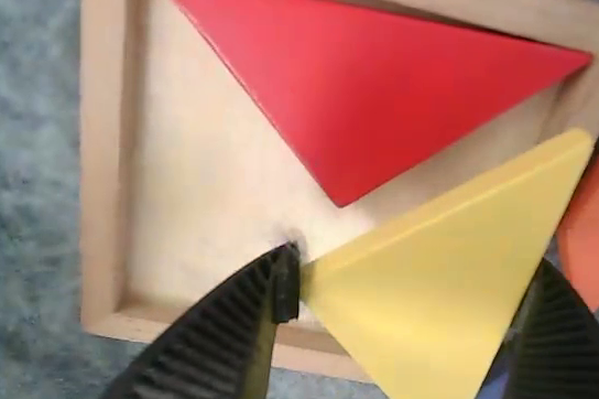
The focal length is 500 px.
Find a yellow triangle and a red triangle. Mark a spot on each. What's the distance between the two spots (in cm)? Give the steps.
Yellow triangle: pixel (442, 305), depth ≈ 11.7 cm
Red triangle: pixel (352, 83), depth ≈ 11.4 cm
Gap across the image ≈ 5.5 cm
Depth gap = 11.7 - 11.4 = 0.3 cm
Straight-line distance = √(gap across the image² + depth gap²) = √(5.5² + 0.3²) = 5.5 cm
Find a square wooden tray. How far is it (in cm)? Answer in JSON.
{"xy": [99, 139], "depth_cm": 12.9}
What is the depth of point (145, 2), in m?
0.115
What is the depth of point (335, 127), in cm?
11.9
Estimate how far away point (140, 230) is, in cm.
14.6
